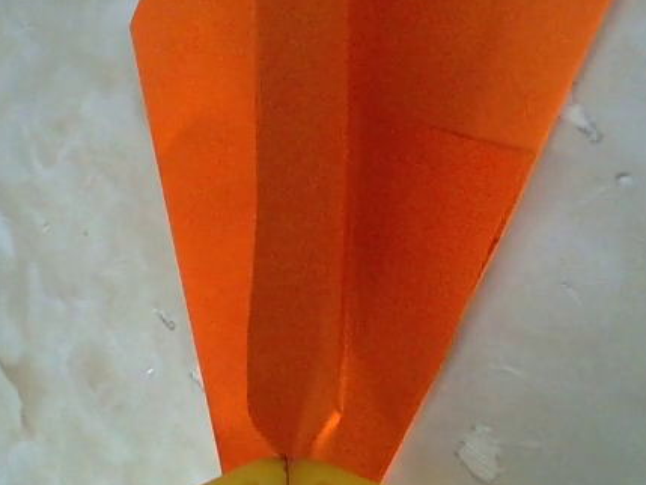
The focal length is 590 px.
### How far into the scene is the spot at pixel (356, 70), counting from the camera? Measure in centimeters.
11.1 cm.

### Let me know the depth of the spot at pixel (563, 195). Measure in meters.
0.091 m.

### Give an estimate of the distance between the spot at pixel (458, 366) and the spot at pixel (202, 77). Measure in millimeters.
82 mm.

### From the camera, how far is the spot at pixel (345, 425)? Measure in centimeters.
10.1 cm.

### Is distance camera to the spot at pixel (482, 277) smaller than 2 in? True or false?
False.

